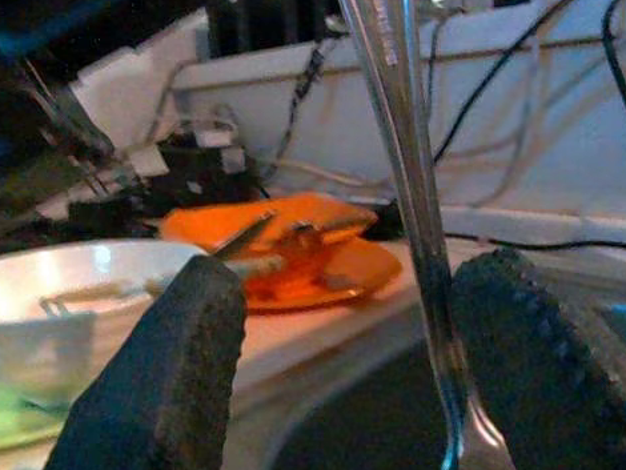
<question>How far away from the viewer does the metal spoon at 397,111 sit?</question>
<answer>0.101 meters</answer>
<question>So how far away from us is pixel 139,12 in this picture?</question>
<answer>0.088 meters</answer>
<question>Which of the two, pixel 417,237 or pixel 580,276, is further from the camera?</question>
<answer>pixel 580,276</answer>
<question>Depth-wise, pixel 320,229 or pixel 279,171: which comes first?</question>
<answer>pixel 320,229</answer>
